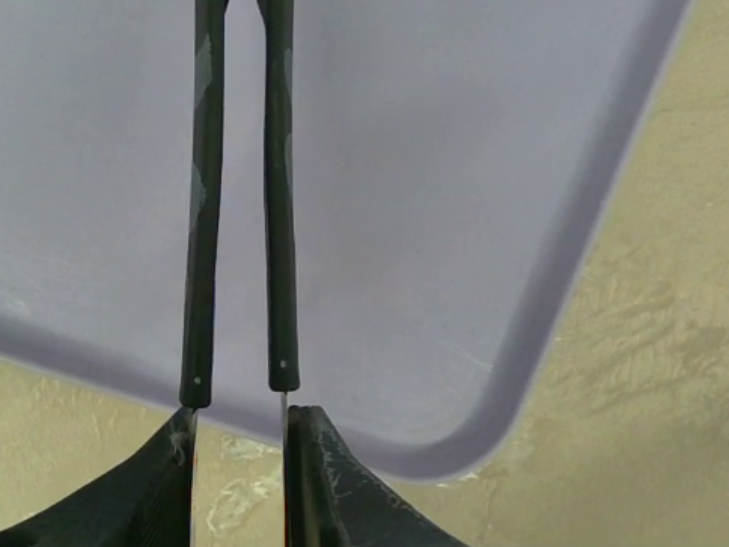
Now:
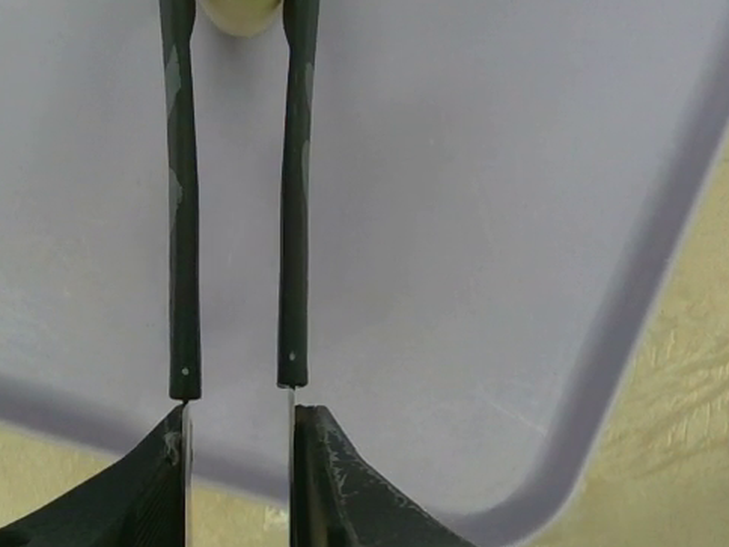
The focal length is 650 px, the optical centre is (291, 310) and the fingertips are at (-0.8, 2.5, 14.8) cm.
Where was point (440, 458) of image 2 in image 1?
[388, 393]
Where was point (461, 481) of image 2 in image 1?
[409, 416]
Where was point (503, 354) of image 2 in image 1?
[449, 294]
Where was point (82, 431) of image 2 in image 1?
[62, 363]
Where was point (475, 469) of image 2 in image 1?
[423, 404]
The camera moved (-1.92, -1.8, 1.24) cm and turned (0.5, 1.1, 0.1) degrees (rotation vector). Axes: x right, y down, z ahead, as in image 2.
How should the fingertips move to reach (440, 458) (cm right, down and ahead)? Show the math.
Match in image 1: (388, 393)
Lens distortion: small
Corrected for the turn = (388, 393) rotated by (-0.5, -1.1, -0.1) degrees = (376, 398)
Parallax in x = 376 − 440 = -64 px
Pixels from centre = 376 − 291 = 85 px
Depth = (focal length × move right − pixels from centre × move ahead) / parallax = (650 × (-1.92) − 85 × 1.24) / (-64) = (-1248 − 105.4) / (-64) = -1353.4 / (-64) = 21.1 cm
Right of the camera = (x − centre x) × depth / focal length = (440 − 291) × 21.1 / 650 = 4.8 cm
Down from the camera = (y − centre y) × depth / focal length = (458 − 310) × 21.1 / 650 = 4.8 cm
Offset = (right, down, depth) − fingertips = (4.8, 4.8, 21.1) − (-0.8, 2.5, 14.8) = (5.6, 2.3, 6.3) cm
Between the fingers? no
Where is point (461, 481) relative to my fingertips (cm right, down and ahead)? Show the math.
Match in image 1: (409, 416)
Lens distortion: small
Corrected for the turn = (409, 416) rotated by (-0.5, -1.1, -0.1) degrees = (397, 421)
Parallax in x = 397 − 461 = -64 px
Pixels from centre = 397 − 291 = 106 px
Depth = (focal length × move right − pixels from centre × move ahead) / parallax = (650 × (-1.92) − 106 × 1.24) / (-64) = (-1248 − 131.44) / (-64) = -1379.44 / (-64) = 21.6 cm
Right of the camera = (x − centre x) × depth / focal length = (461 − 291) × 21.6 / 650 = 5.6 cm
Down from the camera = (y − centre y) × depth / focal length = (481 − 310) × 21.6 / 650 = 5.7 cm
Offset = (right, down, depth) − fingertips = (5.6, 5.7, 21.6) − (-0.8, 2.5, 14.8) = (6.4, 3.2, 6.8) cm
Between the fingers? no
